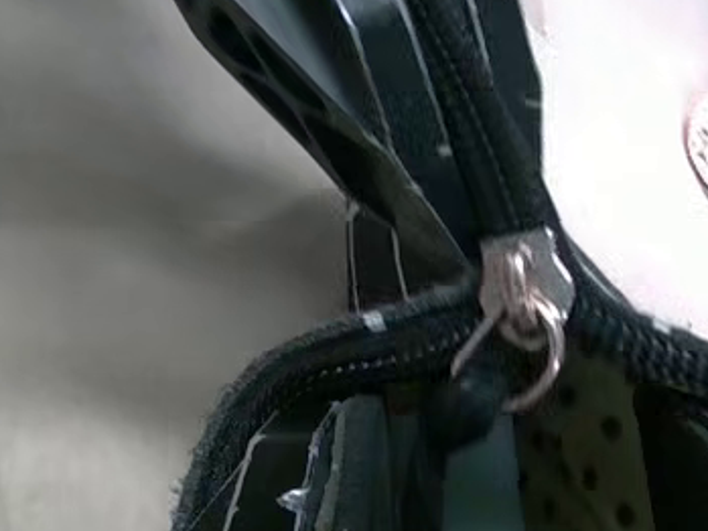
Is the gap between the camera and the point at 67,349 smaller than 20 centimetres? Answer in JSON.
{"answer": true}

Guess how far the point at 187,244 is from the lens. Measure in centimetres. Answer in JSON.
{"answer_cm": 16.9}

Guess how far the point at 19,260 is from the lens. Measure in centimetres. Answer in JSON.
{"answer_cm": 14.6}

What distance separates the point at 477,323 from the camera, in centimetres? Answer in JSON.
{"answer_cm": 8.5}

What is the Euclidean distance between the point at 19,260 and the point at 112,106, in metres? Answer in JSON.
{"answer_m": 0.040}

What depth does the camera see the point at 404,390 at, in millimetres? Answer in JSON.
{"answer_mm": 88}

